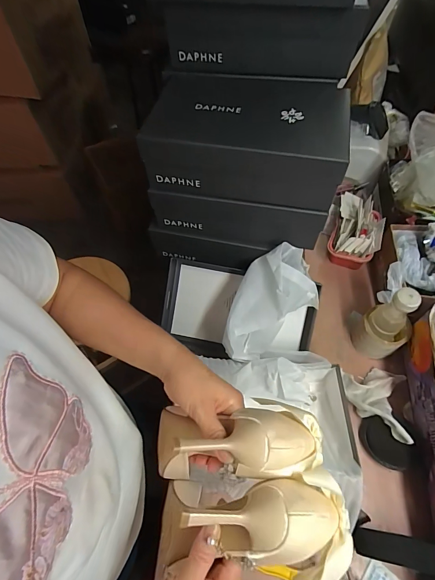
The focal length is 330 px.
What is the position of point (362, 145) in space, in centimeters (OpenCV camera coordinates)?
(38.0, -37.9, 85.3)

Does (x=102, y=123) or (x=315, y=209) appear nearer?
(x=315, y=209)

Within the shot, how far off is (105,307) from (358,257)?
0.58m

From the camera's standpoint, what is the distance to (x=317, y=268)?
2.791 ft

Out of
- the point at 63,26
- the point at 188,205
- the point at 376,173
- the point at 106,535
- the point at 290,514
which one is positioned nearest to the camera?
the point at 290,514

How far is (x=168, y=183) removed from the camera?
529mm

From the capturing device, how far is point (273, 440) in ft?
0.99

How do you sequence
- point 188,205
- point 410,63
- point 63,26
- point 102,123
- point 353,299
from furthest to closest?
point 102,123 → point 63,26 → point 410,63 → point 353,299 → point 188,205

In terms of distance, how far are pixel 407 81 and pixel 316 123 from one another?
0.88m

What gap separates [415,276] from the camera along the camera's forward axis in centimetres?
66.8

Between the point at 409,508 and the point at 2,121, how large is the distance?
5.888 ft

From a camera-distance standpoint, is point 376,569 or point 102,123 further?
point 102,123

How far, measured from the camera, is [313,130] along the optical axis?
1.613ft

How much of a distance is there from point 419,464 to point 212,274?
0.49 meters

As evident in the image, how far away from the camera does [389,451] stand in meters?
0.56

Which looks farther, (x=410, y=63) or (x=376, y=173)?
(x=410, y=63)

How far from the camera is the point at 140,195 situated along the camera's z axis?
1551mm

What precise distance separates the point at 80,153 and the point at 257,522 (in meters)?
1.58

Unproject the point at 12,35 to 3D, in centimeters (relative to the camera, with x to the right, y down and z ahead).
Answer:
(-68.9, -85.4, 109.5)

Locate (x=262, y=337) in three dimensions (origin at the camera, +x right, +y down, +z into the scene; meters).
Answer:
(0.090, 0.095, 0.648)

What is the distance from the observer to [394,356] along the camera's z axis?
2.281ft

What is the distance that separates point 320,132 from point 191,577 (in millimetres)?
557

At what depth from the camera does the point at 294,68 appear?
1.755 ft
